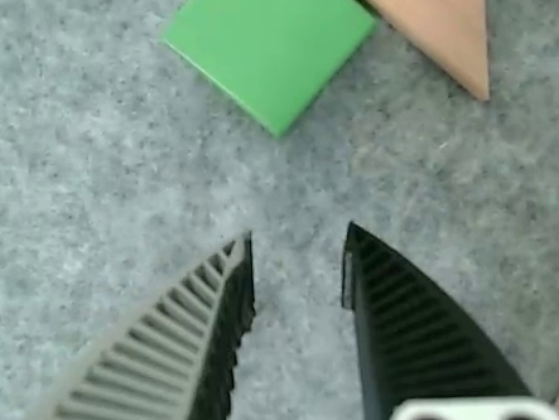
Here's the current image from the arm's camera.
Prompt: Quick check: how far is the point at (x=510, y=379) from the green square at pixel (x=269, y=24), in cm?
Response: 8.6 cm

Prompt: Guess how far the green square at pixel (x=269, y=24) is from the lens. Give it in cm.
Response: The green square at pixel (x=269, y=24) sits about 12.5 cm away.

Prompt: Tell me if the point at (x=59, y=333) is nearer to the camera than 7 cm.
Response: No.

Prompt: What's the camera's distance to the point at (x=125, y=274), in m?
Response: The depth is 0.150 m.

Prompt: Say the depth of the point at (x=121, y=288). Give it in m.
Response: Roughly 0.151 m.

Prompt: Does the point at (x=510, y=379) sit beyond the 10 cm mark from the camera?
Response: No.

